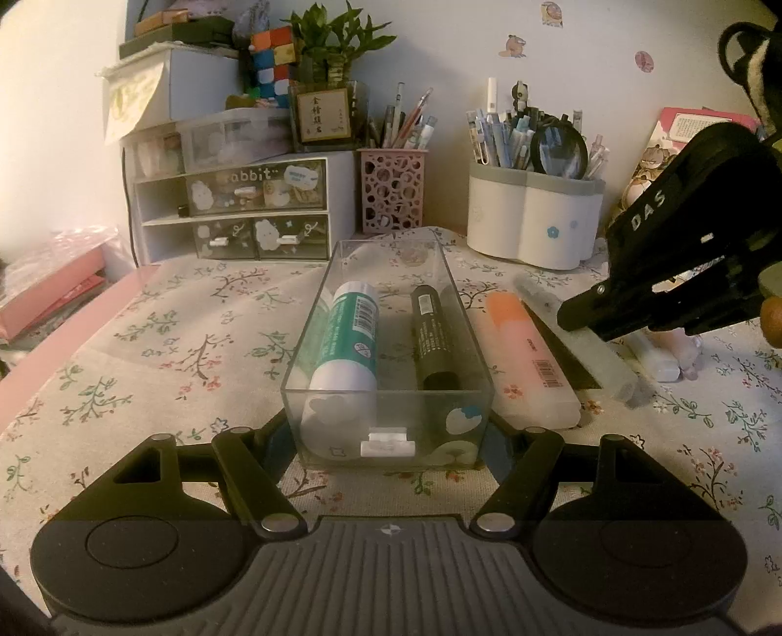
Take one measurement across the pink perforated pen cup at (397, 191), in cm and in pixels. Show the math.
Physical size ≈ 6.8 cm
Opposite edges: (360, 191), (423, 191)
Size in the image = 423 - 360 = 63 px
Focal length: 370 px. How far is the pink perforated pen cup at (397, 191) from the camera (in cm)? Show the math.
Distance = focal length · physical size / size in the image = 370 · 6.8 / 63 = 39.9 cm
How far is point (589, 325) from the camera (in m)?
0.177
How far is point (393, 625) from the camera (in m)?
0.035
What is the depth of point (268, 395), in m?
0.174
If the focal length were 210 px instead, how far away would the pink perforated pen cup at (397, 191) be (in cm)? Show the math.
Distance = focal length · physical size / size in the image = 210 · 6.8 / 63 = 22.7 cm
